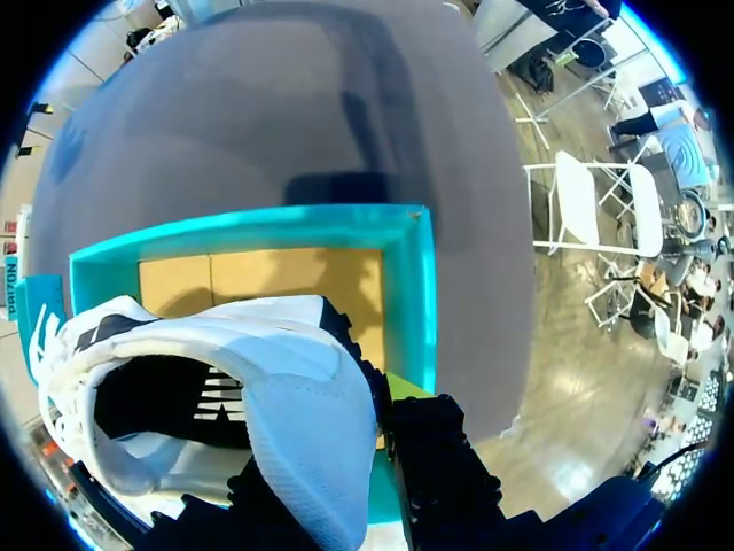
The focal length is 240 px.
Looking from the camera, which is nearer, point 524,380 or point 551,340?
point 524,380

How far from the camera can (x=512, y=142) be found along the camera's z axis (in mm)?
294

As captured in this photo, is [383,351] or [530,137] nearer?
[383,351]

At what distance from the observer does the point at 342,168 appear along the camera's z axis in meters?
0.272

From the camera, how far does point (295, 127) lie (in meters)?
0.262

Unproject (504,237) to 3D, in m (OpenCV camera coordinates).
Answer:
(0.195, -0.062, 0.298)

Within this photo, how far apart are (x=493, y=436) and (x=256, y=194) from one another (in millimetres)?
528

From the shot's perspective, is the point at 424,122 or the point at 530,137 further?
the point at 530,137

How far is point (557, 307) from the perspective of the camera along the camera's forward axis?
119.9 cm

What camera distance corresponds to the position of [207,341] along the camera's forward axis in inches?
2.82

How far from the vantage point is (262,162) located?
26.1 cm

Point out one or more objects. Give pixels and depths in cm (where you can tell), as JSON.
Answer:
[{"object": "shoebox", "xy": [419, 299], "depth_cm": 15.2}, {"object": "shoe", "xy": [287, 392]}]

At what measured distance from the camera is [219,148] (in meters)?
0.253

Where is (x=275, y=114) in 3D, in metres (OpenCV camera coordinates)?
(-0.122, -0.228, 0.258)

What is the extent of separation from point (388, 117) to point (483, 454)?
1.856 metres

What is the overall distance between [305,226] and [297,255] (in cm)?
11.5

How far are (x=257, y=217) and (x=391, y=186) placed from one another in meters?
0.192

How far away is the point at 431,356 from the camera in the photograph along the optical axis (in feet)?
0.480
